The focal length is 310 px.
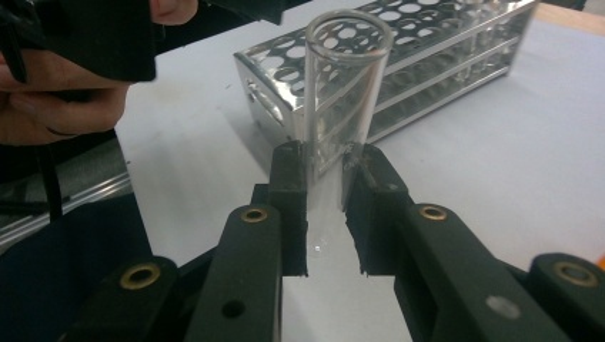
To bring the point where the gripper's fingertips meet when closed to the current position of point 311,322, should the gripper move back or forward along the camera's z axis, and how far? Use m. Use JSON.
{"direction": "forward", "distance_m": 0.065}

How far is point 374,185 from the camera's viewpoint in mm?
77

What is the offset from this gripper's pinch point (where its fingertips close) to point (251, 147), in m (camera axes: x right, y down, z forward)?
(-0.055, -0.028, 0.174)

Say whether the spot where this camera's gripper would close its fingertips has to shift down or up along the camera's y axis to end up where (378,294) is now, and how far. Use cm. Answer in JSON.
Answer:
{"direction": "down", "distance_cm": 6.7}

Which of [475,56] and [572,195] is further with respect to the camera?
[475,56]

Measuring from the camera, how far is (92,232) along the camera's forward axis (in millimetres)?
292

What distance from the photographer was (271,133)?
262 millimetres

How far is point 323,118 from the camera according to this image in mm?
74

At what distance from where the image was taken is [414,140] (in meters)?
0.266

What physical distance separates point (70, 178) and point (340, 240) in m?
1.368

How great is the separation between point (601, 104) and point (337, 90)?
32.3 centimetres

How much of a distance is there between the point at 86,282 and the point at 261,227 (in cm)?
26.7

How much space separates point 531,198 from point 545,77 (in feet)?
0.533

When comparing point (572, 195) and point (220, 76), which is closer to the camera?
point (572, 195)

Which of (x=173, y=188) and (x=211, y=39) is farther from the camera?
(x=211, y=39)

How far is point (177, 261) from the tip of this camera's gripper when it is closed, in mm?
151

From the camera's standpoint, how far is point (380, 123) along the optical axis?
25.9 cm

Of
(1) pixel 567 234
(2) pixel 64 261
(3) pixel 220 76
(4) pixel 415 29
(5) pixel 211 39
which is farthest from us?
(5) pixel 211 39

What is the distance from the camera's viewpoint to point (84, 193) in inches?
45.42

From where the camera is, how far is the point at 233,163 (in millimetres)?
275

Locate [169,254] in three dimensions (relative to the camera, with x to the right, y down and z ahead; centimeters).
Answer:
(-9.5, 6.0, 22.0)

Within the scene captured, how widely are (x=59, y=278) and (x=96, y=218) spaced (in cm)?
6.4

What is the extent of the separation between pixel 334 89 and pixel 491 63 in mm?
299

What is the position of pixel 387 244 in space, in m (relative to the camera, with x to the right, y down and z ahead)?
(0.022, 0.019, 0.080)

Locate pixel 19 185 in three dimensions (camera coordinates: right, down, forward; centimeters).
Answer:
(-113.4, 6.1, 123.6)

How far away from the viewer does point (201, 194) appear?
255 mm

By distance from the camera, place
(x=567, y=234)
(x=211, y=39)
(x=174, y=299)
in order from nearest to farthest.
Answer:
(x=174, y=299), (x=567, y=234), (x=211, y=39)
